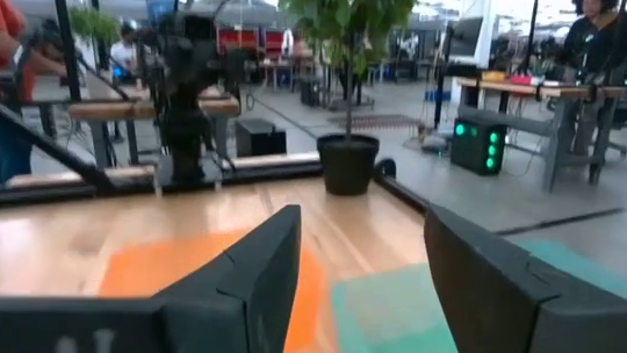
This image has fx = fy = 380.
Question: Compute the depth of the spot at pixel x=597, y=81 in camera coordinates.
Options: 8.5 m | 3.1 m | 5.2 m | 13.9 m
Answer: 3.1 m

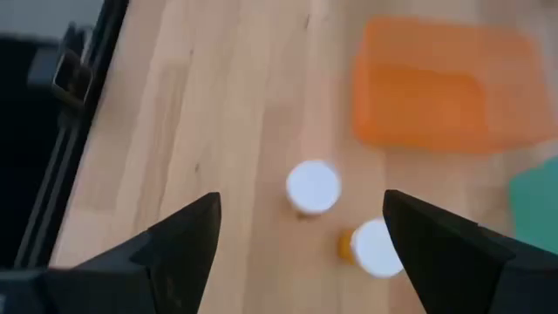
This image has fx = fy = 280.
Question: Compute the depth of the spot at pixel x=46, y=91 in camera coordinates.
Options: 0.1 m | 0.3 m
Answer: 0.3 m

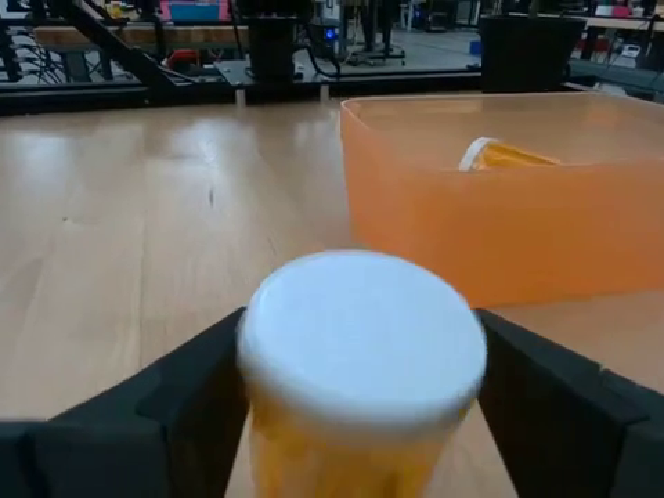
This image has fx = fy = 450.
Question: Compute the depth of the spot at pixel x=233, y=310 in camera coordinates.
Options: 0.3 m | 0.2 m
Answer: 0.2 m

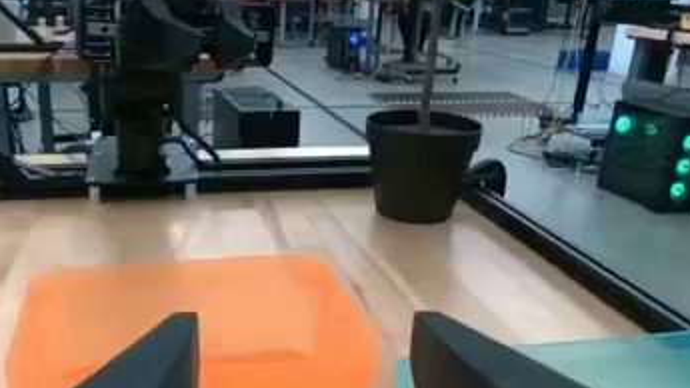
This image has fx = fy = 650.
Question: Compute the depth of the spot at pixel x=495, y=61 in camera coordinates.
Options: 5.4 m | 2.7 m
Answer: 5.4 m

